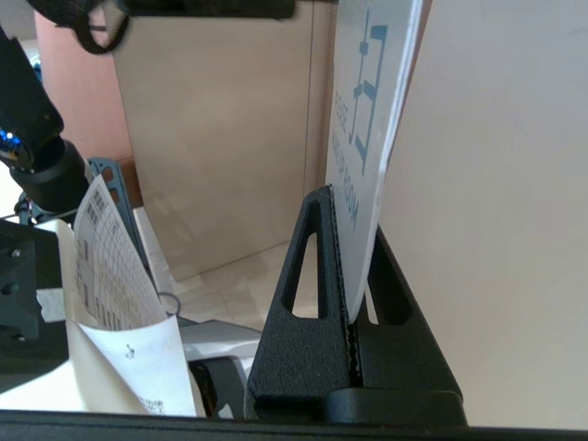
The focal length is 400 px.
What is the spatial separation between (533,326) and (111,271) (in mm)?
486

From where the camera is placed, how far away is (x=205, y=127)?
2.562 feet

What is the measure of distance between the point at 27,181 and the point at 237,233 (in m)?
0.603

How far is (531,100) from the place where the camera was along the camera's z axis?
0.365 metres

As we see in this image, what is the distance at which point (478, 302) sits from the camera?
0.559 m

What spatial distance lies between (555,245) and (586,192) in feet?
0.246

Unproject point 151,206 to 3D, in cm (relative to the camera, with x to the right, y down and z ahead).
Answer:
(-30.8, -3.1, 84.4)

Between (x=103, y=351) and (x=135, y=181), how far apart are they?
0.610 metres

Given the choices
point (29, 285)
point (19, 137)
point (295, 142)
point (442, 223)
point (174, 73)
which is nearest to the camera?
point (29, 285)

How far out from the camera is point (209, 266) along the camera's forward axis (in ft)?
3.517

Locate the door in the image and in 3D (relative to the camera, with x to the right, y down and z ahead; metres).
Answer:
(546, 184), at (0.251, -0.036, 0.388)

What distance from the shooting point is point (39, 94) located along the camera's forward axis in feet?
1.413

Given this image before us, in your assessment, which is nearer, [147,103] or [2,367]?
[2,367]

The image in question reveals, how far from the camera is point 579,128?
13.27 inches

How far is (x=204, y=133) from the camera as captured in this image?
0.789 metres

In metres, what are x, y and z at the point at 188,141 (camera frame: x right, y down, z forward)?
(-0.211, -0.158, 0.783)

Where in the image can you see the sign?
(358, 122)

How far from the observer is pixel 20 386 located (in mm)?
199
